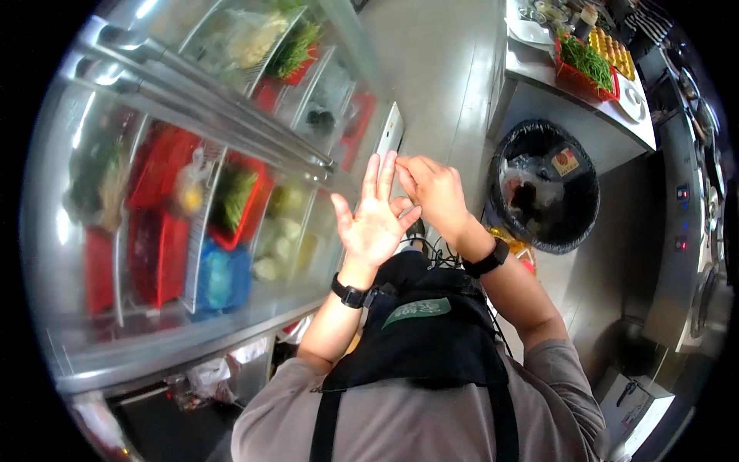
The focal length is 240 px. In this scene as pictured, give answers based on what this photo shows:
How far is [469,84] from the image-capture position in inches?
59.85

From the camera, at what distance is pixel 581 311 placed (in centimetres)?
124.0

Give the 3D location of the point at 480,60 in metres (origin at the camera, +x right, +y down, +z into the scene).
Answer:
(0.809, -1.411, 1.464)

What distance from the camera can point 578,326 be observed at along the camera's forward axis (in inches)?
48.69

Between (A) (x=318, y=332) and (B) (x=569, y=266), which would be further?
(B) (x=569, y=266)

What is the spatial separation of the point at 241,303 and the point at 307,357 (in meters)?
0.414

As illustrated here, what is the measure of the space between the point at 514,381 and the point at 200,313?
71.2 centimetres

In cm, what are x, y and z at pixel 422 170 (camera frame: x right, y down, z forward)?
(4.7, -7.3, 27.8)

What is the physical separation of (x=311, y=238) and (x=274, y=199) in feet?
0.847

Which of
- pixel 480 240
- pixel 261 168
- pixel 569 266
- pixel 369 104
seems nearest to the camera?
pixel 480 240

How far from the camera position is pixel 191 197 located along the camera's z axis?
1.372 ft

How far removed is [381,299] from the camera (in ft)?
1.226

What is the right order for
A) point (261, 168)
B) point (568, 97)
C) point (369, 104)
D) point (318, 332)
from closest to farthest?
point (318, 332), point (261, 168), point (568, 97), point (369, 104)

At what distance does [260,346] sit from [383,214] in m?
0.722

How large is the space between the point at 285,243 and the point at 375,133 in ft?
2.256

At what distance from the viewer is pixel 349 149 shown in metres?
1.005

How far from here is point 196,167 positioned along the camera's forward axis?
0.409 metres

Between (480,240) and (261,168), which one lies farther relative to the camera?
(261,168)

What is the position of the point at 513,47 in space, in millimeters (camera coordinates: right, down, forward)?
(528, -740, 630)

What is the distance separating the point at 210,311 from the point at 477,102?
75.17 inches

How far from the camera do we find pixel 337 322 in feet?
1.180

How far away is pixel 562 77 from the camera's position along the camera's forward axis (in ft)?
1.762
